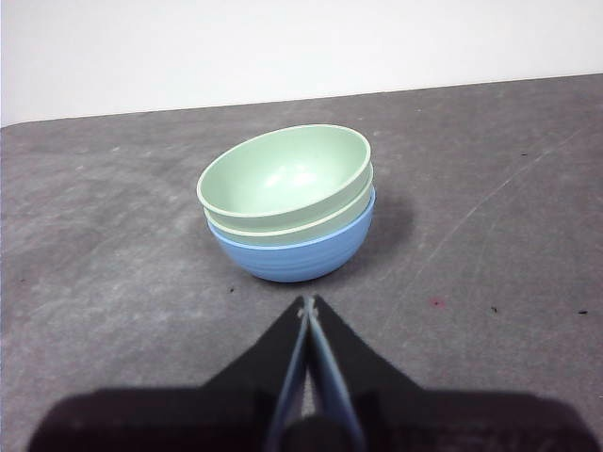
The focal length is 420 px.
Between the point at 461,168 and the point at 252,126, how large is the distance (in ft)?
1.165

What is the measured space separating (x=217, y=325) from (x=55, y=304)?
0.155m

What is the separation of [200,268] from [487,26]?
56.3cm

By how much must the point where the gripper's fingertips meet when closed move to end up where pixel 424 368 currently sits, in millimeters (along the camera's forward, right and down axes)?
(119, 69, 60)

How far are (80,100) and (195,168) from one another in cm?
47.3

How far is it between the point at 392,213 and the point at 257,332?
17.9cm

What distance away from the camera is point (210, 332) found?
0.306 meters

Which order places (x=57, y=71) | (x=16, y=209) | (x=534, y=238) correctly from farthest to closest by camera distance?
(x=57, y=71) > (x=16, y=209) > (x=534, y=238)

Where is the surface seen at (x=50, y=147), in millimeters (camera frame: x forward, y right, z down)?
(754, -457, -137)

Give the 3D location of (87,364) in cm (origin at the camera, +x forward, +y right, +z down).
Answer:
(29.6, -15.4, 9.7)

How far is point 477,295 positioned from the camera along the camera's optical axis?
296 mm

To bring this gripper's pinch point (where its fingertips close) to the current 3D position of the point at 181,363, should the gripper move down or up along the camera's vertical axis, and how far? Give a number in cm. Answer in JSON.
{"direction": "down", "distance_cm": 6.7}

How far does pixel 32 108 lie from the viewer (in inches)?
35.87

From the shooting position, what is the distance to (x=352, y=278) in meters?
0.333

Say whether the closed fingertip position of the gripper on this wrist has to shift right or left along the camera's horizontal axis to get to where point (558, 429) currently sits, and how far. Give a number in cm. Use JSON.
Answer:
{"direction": "right", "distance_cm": 3.1}

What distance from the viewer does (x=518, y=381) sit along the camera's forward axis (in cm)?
23.6

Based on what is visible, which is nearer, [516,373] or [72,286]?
[516,373]

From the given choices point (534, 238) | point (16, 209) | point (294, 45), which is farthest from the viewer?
point (294, 45)

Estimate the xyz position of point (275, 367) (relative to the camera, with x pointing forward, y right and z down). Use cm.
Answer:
(8.6, -0.7, 2.9)

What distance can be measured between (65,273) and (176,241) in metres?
0.103

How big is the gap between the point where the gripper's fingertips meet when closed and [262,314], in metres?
0.187

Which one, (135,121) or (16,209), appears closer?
(16,209)

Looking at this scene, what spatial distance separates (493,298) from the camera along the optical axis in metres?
0.291

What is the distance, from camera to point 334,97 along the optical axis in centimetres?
75.1

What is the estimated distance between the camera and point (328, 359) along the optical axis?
9.1 centimetres

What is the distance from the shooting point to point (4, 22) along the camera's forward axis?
2.648 ft

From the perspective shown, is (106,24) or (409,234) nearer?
(409,234)
